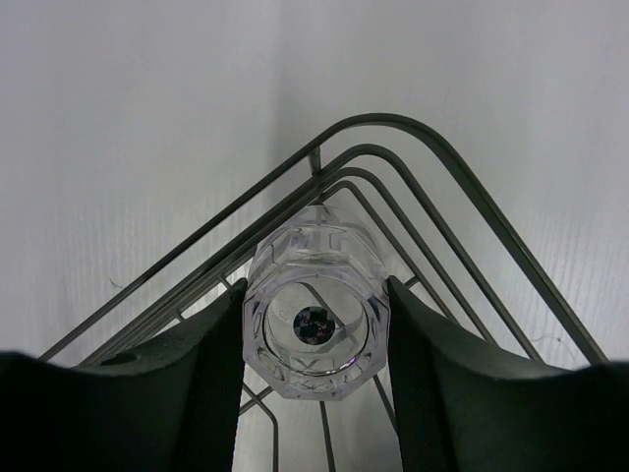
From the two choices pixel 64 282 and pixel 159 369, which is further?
pixel 64 282

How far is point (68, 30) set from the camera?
0.611 feet

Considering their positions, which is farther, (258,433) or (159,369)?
(258,433)

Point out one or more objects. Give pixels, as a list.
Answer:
- rack wires (479, 199)
- clear glass tumbler (314, 329)

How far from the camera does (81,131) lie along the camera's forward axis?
0.195 meters

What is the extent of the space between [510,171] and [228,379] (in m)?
0.178

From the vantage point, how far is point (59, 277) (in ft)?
0.682

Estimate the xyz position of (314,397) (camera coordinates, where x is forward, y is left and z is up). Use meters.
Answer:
(0.120, 0.002, -0.050)

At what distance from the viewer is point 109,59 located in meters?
0.189

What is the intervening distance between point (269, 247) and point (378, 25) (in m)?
0.131

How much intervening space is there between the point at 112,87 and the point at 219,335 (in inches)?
6.17

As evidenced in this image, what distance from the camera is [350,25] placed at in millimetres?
190

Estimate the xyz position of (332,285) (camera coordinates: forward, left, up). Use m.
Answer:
(0.115, -0.004, -0.014)

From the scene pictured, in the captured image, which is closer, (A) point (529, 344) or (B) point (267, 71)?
(B) point (267, 71)

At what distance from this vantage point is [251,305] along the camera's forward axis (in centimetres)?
11.6

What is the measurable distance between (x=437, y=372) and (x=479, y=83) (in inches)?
6.74

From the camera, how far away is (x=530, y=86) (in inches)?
7.82

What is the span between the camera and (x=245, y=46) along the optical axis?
0.190 meters
